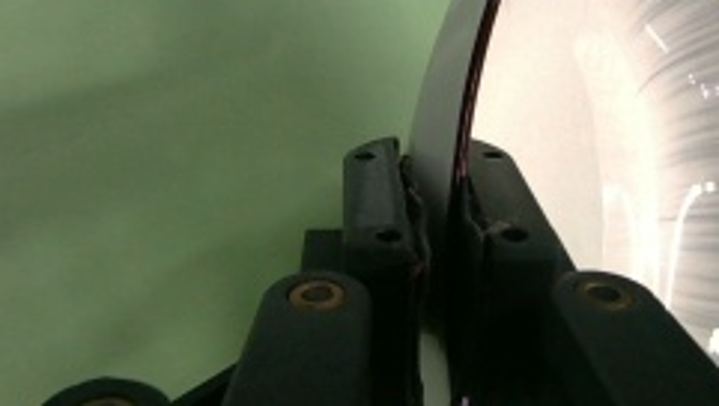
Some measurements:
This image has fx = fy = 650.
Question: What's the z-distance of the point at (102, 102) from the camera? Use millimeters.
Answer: The point at (102, 102) lies at roughly 171 millimeters from the camera.

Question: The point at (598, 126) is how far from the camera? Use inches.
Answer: Seen from the camera, the point at (598, 126) lies at a depth of 7.8 inches.

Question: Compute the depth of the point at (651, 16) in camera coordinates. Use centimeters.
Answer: Relative to the camera, the point at (651, 16) sits at a depth of 18.9 centimeters.

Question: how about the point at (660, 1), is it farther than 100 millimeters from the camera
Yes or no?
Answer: yes

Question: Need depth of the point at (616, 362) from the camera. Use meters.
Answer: Measured from the camera, the point at (616, 362) is 0.061 meters away.

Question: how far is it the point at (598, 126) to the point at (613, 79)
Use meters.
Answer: The vector from the point at (598, 126) to the point at (613, 79) has a length of 0.015 meters.

